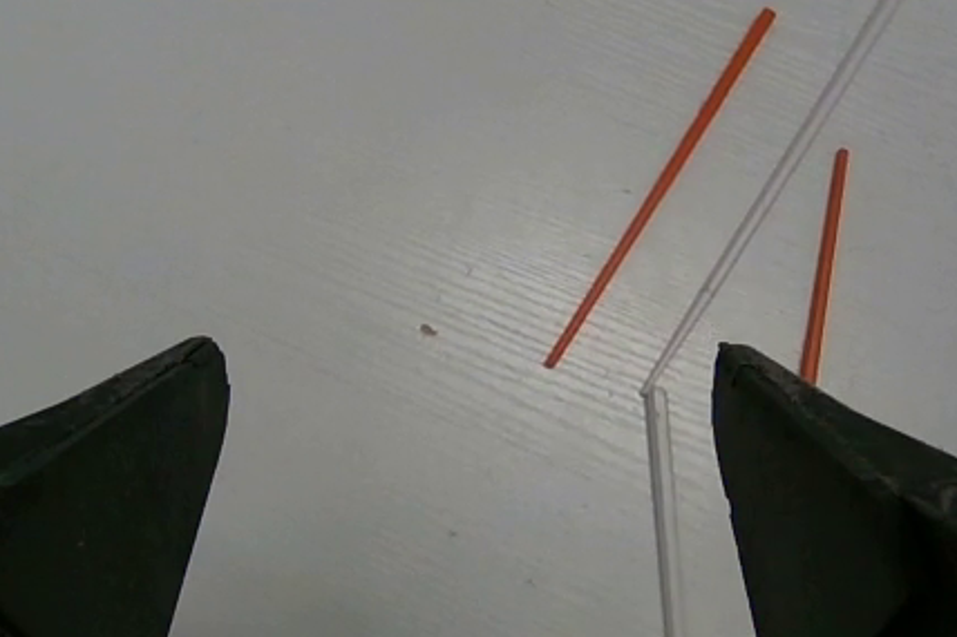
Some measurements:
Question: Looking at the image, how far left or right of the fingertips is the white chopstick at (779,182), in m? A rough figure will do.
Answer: From here, 0.12 metres to the right.

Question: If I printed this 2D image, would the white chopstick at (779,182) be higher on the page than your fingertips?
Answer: Yep.

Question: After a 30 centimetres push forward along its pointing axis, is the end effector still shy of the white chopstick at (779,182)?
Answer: Nope

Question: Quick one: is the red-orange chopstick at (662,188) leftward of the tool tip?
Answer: Nope

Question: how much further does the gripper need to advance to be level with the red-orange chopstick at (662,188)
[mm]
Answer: 177 millimetres.

